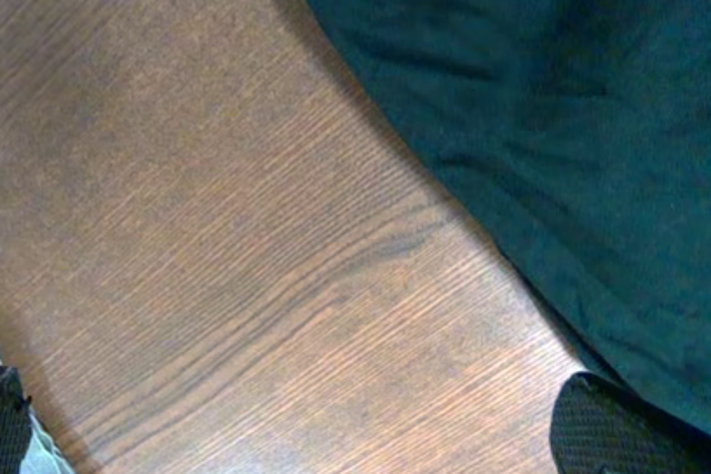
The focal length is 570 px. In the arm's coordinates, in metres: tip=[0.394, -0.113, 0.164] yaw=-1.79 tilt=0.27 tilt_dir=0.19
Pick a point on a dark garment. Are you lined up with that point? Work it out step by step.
Dark garment: at (591, 28)
Where the gripper would land: (332, 198)
Offset right in the image ≈ 0.108 m
Offset up in the image ≈ 0.076 m
Image right, in the arm's axes = (cos(yaw), sin(yaw)) = (cos(-1.79), sin(-1.79)) = (-0.217, -0.976)
Image up, in the arm's axes = (-sin(yaw), cos(yaw)) = (0.976, -0.217)
Move = offset right × image right + offset up × image up = 0.108 × (-0.217, -0.976) + 0.076 × (0.976, -0.217) = (0.051, -0.122) m
New position = tip + move = (0.394, -0.113) + (0.051, -0.122) = (0.445, -0.235) m
Distance to move = √(0.051² + (-0.122)²) = 0.132 m
Lined up (within 0.02 m)? 0.132 ≥ 0.02, so no
